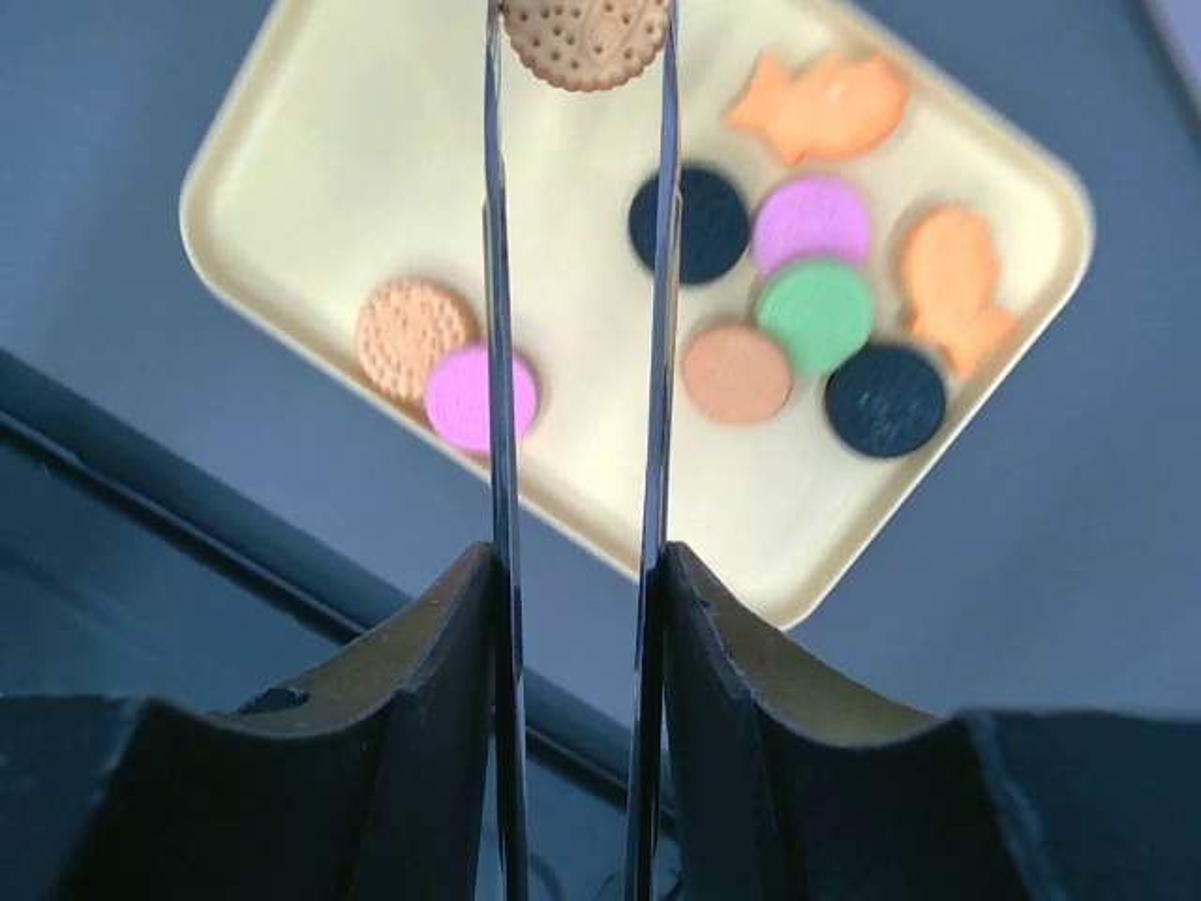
Q: A curtain drawn across the picture starting from the left side would cover which first, the round orange cookie @ <415, 320> or the pink cookie @ <815, 216>?
A: the round orange cookie
Q: Which way should the camera turn, left or right, for the tray @ <334, 183> to leave the frame before whatever is at the centre of the current view does?
A: right
Q: Turn the picture upside down. Is the round orange cookie @ <415, 320> now to the right or left of the pink cookie @ <815, 216>?
A: right
Q: Using clock directions with 12 straight ahead, is the tray @ <334, 183> nearer 9 o'clock or 3 o'clock for someone in front of the camera facing it?
A: 3 o'clock
